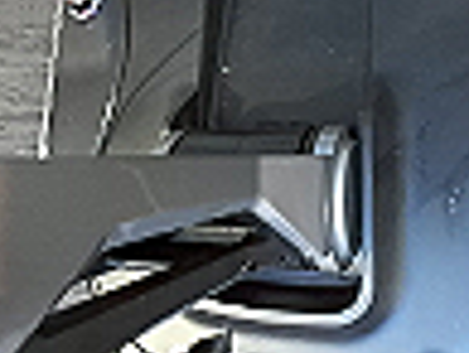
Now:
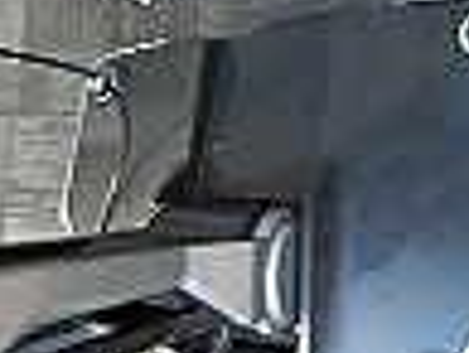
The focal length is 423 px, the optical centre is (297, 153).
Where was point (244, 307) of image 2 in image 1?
[313, 235]
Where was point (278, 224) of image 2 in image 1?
[339, 140]
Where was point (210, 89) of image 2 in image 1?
[218, 1]
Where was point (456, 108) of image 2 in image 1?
out of view
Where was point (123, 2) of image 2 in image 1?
out of view
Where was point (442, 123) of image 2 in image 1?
out of view
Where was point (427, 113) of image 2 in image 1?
out of view
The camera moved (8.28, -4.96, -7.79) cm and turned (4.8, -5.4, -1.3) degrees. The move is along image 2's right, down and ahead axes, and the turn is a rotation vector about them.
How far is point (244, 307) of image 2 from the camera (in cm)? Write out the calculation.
Same point in image 1: (313, 235)
Lens distortion: small
Without the rotation = (313, 235) rotated by (-4.8, 5.4, 1.3) degrees = (352, 274)
Disparity in x = 352 − 244 = 108 px
Pixels from centre = 352 − 297 = 55 px
Depth = (focal length × move right − pixels from centre × move ahead) / disparity = (423 × 8.28 − 55 × (-7.79)) / 108 = (3502.44 − (-428.45)) / 108 = 3930.89 / 108 = 36.4 cm
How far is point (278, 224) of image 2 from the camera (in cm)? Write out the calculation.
Same point in image 1: (339, 140)
Lens distortion: small
Without the rotation = (339, 140) rotated by (-4.8, 5.4, 1.3) degrees = (380, 177)
Disparity in x = 380 − 278 = 102 px
Pixels from centre = 380 − 297 = 83 px
Depth = (focal length × move right − pixels from centre × move ahead) / disparity = (423 × 8.28 − 83 × (-7.79)) / 102 = (3502.44 − (-646.57)) / 102 = 4149.01 / 102 = 40.7 cm
